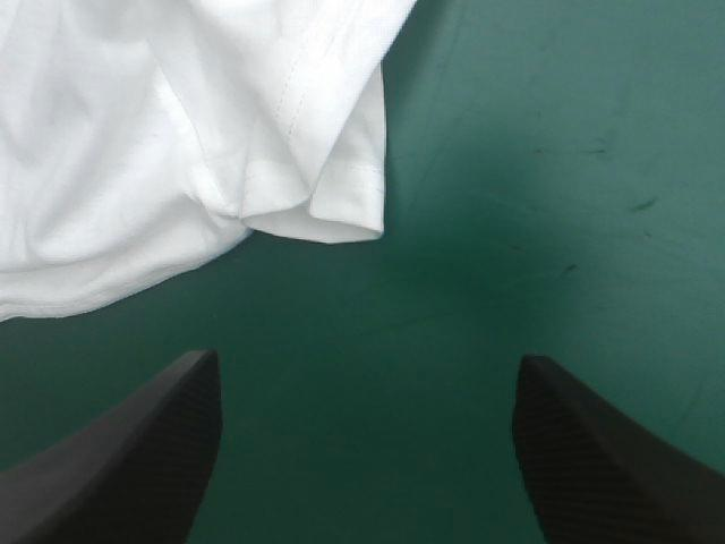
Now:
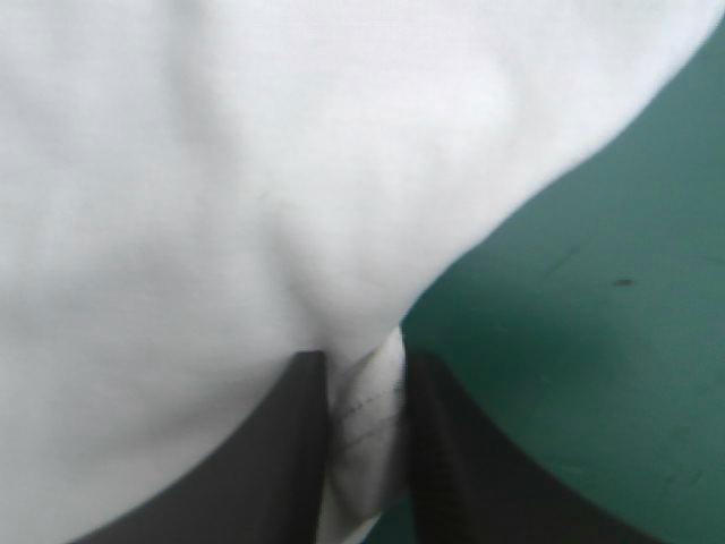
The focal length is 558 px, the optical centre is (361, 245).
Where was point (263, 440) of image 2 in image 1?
on the gripper
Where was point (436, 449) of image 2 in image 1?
on the gripper
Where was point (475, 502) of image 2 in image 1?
on the gripper
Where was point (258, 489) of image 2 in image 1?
on the gripper
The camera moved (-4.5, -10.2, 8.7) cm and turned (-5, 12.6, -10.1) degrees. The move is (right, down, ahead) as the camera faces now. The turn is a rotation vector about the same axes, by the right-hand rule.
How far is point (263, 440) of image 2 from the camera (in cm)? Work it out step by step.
Match in image 1: it moves with the camera, so can't triangulate
Estimated depth ≈ 8.3 cm
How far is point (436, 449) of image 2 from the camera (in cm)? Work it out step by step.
Match in image 1: it moves with the camera, so can't triangulate
Estimated depth ≈ 8.6 cm
